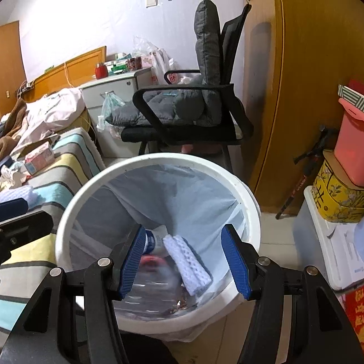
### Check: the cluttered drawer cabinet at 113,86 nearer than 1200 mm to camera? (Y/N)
Y.

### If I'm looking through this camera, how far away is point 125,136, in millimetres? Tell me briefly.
600 mm from the camera.

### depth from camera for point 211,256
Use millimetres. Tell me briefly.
242 mm, roughly.

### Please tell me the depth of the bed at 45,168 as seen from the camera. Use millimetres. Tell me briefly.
277 mm from the camera.

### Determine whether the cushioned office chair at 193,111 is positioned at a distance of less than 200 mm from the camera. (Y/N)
N.

